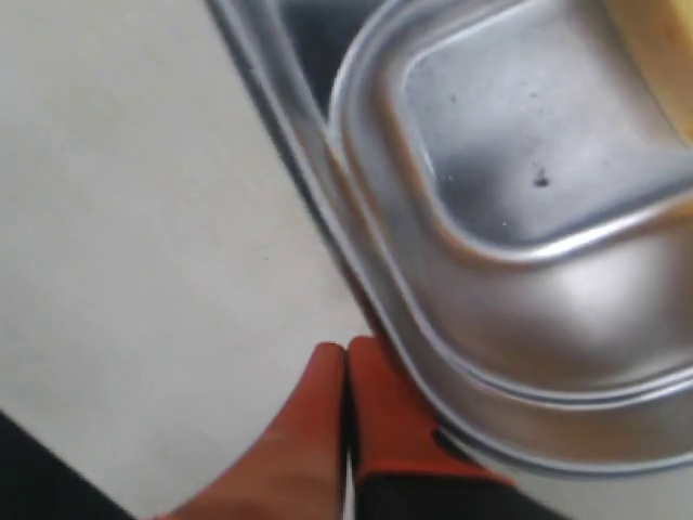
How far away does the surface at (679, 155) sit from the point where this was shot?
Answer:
around 13.2 cm
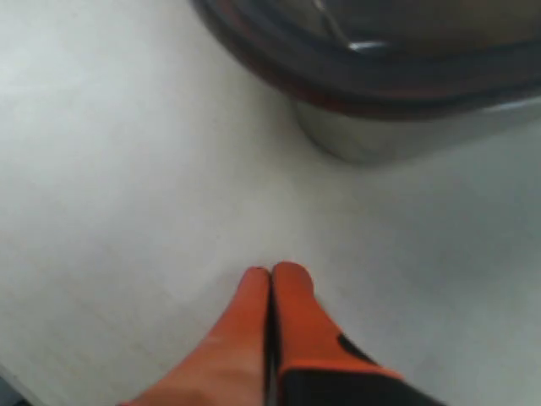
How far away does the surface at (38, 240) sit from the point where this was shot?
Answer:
around 12.5 cm
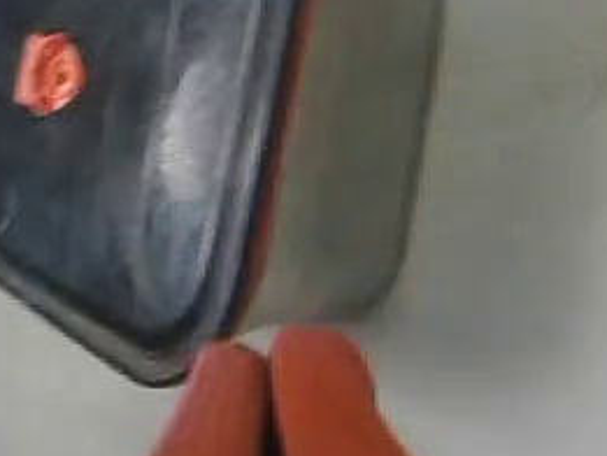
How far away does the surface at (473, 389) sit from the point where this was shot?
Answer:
around 32.9 cm
